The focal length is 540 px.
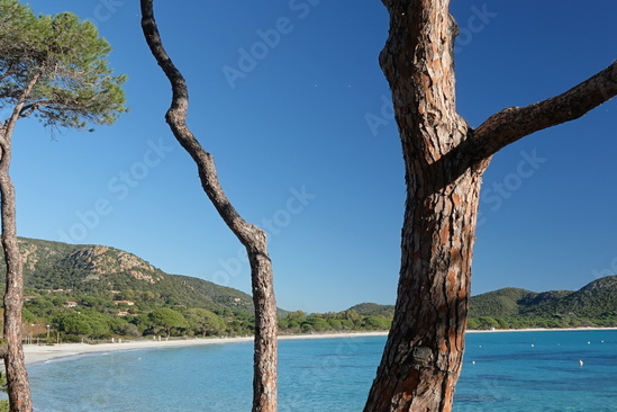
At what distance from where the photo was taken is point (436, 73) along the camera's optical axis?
390 cm

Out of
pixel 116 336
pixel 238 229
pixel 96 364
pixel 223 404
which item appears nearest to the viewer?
pixel 238 229

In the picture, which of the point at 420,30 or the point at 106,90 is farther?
the point at 106,90

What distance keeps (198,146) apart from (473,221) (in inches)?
187

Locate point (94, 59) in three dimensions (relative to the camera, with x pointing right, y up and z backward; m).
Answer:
(-4.52, 3.10, -12.31)

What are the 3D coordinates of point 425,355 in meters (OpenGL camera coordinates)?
(0.84, -1.06, -3.70)

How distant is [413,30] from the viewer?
388 centimetres

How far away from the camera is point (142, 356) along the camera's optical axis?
57.8 meters

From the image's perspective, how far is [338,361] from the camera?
62101 mm

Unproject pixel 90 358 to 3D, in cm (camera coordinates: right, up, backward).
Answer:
(-2051, -1463, -5217)

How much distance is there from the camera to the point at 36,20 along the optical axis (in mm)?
11363

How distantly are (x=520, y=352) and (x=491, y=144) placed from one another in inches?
3147

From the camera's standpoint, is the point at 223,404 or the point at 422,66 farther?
the point at 223,404

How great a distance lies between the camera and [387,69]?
4.11m

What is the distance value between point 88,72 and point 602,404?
92.9 feet

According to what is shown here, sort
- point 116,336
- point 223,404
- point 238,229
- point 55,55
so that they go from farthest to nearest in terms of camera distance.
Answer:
point 116,336
point 223,404
point 55,55
point 238,229

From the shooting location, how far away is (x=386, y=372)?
3868 mm

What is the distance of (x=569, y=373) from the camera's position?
44.5m

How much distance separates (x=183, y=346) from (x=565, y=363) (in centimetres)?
5033

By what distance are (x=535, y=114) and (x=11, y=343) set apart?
9399mm

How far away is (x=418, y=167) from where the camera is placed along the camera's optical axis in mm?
3874

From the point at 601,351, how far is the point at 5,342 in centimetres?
8198

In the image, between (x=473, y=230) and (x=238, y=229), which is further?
(x=238, y=229)
